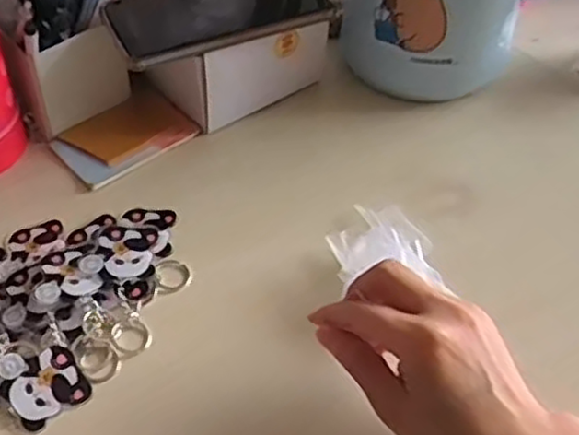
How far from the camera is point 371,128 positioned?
1.895ft

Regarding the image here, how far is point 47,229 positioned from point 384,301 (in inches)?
9.83

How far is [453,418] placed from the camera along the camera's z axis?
34.6cm

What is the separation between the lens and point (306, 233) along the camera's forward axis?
50.6 centimetres

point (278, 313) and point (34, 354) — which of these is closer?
point (34, 354)

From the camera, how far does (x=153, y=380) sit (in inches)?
16.17

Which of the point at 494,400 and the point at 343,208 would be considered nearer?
the point at 494,400

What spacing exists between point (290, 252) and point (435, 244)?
0.315 ft

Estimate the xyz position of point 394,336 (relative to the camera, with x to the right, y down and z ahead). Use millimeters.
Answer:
(48, 57, 354)

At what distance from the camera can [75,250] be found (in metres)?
0.47

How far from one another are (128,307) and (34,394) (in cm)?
8.0

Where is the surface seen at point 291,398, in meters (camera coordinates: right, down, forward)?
(-0.001, 0.099, 0.393)

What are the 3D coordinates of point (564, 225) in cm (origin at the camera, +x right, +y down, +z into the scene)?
(19.2, 0.6, 55.0)

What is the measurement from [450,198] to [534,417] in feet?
0.65

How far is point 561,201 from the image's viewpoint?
554 millimetres

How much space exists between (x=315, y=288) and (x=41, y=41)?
10.26 inches

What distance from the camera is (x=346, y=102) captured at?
0.60 m

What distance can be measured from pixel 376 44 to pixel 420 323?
11.81 inches

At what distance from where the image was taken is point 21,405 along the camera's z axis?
39.2cm

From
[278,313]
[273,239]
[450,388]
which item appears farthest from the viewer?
[273,239]

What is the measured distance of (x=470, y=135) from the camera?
22.78 inches

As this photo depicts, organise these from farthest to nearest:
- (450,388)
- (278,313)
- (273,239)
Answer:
(273,239) > (278,313) > (450,388)

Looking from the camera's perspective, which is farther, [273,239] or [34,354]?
[273,239]
